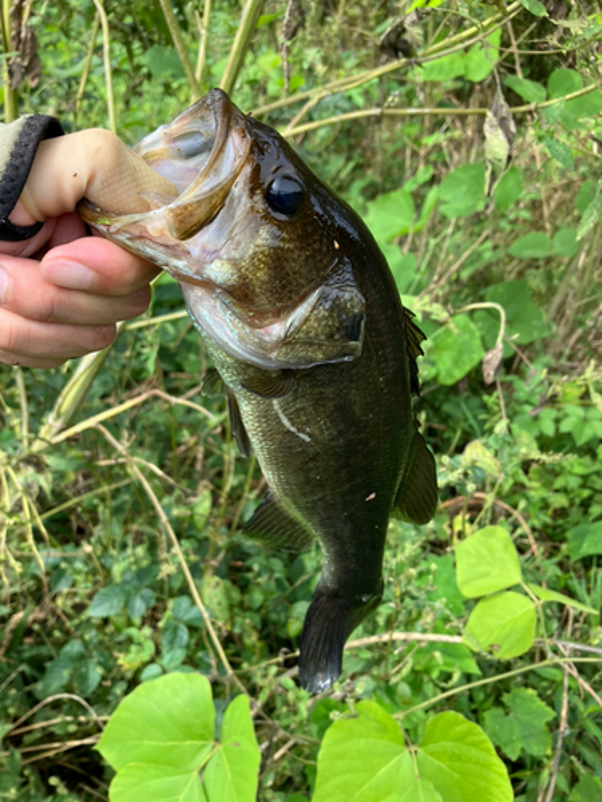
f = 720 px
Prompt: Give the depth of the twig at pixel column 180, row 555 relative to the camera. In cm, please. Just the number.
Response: 45.9

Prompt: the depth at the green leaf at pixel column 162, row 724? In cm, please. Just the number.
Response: 38.7

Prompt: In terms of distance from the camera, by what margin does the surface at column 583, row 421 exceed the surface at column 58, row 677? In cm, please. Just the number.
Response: 8.2

